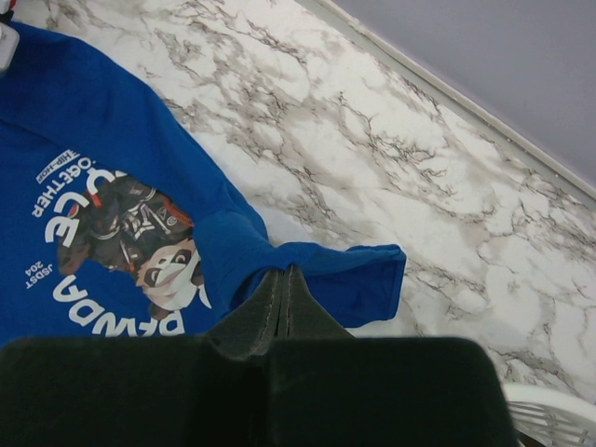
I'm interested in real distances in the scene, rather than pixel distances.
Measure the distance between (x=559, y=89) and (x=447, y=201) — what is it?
0.182 meters

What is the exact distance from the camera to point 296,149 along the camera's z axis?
45.4cm

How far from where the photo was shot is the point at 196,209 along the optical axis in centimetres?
37.9

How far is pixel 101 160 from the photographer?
0.416m

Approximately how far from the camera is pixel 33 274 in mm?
378

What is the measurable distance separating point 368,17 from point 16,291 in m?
0.548

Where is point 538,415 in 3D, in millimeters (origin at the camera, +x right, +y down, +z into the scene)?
(186, 149, 282)

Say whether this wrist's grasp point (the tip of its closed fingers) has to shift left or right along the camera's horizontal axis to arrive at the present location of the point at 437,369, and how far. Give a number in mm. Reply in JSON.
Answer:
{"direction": "right", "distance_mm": 18}

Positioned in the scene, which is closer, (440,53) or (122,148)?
(122,148)

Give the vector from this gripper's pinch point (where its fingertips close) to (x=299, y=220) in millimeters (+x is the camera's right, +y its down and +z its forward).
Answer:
(5, -26, 282)

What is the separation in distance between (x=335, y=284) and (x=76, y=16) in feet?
1.555

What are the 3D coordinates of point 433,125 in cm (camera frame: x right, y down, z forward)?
(17.8, -13.4, 48.6)

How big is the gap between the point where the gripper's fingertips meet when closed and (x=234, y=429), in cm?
9.2

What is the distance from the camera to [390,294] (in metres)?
0.385

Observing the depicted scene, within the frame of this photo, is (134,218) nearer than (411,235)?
Yes

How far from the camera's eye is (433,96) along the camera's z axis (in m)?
0.499

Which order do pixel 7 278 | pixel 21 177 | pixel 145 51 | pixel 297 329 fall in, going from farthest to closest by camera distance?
pixel 145 51, pixel 21 177, pixel 7 278, pixel 297 329

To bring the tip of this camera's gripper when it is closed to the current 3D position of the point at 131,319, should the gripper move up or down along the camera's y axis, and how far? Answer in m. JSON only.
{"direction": "down", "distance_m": 0.078}

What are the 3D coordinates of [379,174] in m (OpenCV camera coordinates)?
(0.099, -0.064, 0.458)

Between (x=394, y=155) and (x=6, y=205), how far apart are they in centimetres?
45.1

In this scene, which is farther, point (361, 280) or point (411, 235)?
point (411, 235)

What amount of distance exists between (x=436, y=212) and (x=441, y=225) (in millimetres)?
18

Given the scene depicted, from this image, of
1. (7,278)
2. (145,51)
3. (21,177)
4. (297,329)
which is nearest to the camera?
(297,329)

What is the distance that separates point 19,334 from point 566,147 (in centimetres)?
68.2

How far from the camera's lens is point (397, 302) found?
389 millimetres

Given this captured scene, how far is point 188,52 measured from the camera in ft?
1.551

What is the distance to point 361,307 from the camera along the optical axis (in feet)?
1.278
